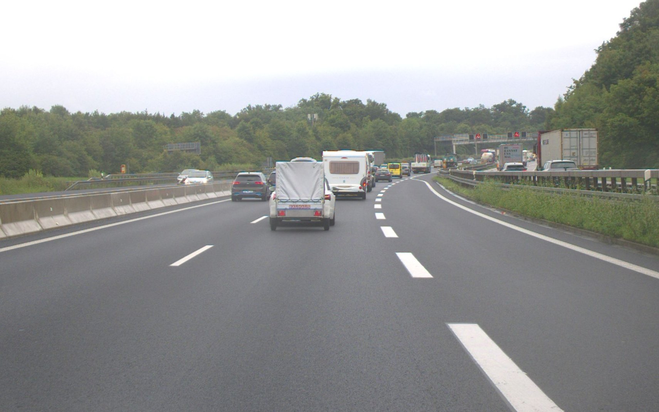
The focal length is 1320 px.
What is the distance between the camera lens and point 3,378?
9.89 m

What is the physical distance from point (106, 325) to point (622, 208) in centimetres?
1909

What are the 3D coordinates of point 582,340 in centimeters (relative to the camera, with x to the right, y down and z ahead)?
(235, 124, 1230)

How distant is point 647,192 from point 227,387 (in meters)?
22.5

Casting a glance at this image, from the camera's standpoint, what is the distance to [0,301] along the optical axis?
1563 cm

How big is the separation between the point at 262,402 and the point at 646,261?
616 inches

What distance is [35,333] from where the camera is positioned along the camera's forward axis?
12.4m

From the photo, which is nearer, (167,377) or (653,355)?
(167,377)

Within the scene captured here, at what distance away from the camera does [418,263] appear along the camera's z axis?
2237cm

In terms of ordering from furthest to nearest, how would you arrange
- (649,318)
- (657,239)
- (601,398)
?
(657,239)
(649,318)
(601,398)

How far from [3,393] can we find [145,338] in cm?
302

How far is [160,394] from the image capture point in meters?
9.26

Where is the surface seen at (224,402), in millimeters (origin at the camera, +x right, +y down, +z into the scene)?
(-708, 1314, 8930)

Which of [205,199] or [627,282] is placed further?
[205,199]

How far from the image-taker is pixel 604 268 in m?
21.3

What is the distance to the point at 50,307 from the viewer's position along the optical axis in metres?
14.9

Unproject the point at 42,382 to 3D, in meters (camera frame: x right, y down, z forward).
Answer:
(-2.06, 1.26, 9.52)

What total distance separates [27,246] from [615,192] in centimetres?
1536

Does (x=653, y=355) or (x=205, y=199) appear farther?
(x=205, y=199)

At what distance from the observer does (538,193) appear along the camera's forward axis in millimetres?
46278

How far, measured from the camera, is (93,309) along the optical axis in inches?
590

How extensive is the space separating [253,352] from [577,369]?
106 inches

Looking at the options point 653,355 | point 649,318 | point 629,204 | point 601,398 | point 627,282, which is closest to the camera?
point 601,398
